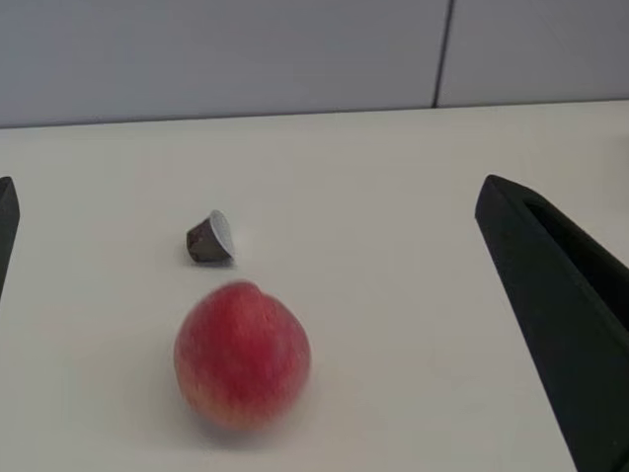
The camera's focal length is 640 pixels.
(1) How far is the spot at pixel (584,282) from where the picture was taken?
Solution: 0.099m from the camera.
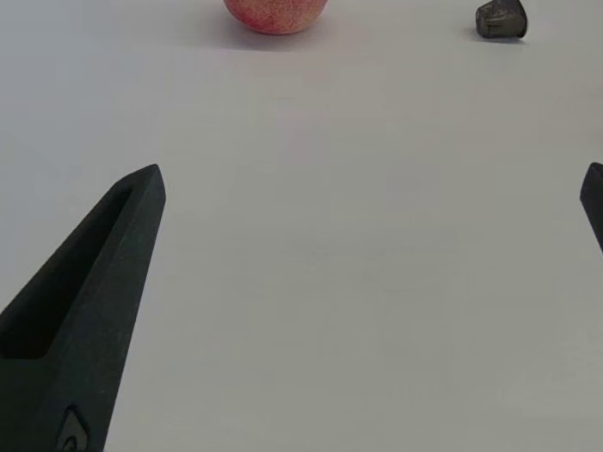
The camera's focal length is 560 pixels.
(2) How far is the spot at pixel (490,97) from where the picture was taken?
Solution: 0.328m from the camera.
